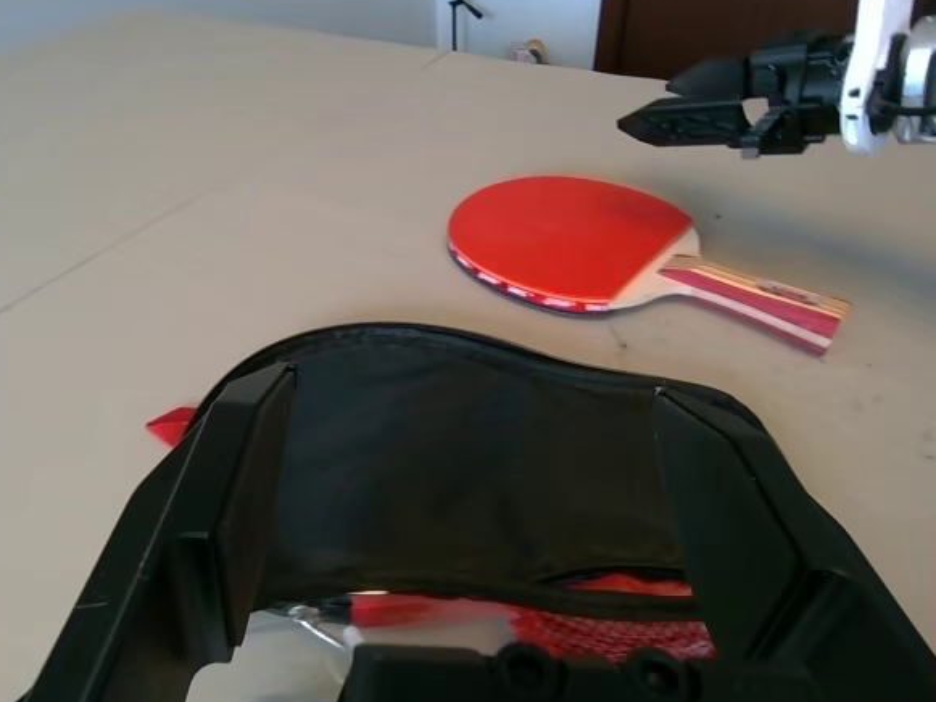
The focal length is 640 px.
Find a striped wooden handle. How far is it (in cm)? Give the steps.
Position in the image: (801, 316)
Edge pixels: (676, 256), (835, 329)
Apparent size = √((835 - 676)² + (329 - 256)²) = 175 px
True size ≈ 9.7 cm
Distance from the camera = focal length · true size / apparent size = 640 · 9.7 / 175 = 35.5 cm
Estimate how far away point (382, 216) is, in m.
0.461
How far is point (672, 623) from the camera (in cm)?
21.7
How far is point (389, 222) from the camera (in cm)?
45.3
